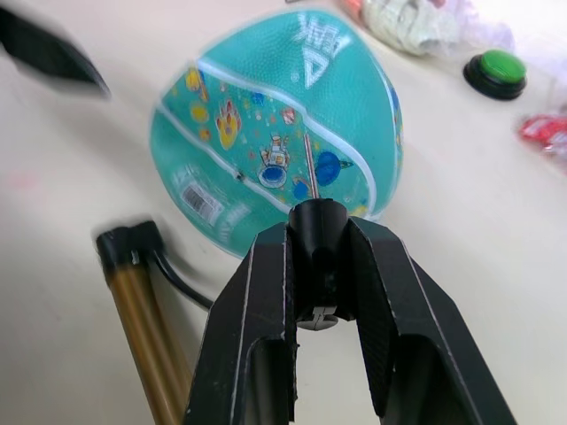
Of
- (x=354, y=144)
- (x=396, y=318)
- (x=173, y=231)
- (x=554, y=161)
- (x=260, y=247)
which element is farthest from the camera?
(x=554, y=161)

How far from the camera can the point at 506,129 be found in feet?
1.427

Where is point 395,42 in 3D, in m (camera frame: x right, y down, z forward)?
(0.158, -0.234, 0.478)

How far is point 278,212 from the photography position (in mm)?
218

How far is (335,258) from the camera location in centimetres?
8.3

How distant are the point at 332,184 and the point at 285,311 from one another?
14.1 centimetres

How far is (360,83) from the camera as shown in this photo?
208 millimetres

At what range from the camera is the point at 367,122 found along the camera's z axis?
0.201 metres

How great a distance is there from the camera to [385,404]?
0.066 metres

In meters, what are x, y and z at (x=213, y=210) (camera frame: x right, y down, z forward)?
(-0.043, 0.001, 0.216)

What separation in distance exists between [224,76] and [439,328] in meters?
0.227

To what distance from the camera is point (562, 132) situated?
1.355 feet

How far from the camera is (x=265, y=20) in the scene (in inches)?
9.33

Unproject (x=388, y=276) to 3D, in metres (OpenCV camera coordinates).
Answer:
(0.021, 0.013, 0.067)

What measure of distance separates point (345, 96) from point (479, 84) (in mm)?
371

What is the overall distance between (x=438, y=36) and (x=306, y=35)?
324mm

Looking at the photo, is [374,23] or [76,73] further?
[374,23]

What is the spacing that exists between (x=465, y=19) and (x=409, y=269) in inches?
23.39

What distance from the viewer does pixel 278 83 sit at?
23.9cm

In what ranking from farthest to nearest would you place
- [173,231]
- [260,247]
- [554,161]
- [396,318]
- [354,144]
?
1. [554,161]
2. [173,231]
3. [354,144]
4. [260,247]
5. [396,318]

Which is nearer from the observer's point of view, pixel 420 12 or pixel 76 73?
pixel 76 73

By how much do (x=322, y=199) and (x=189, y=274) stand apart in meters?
0.210

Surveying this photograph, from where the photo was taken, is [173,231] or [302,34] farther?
[173,231]
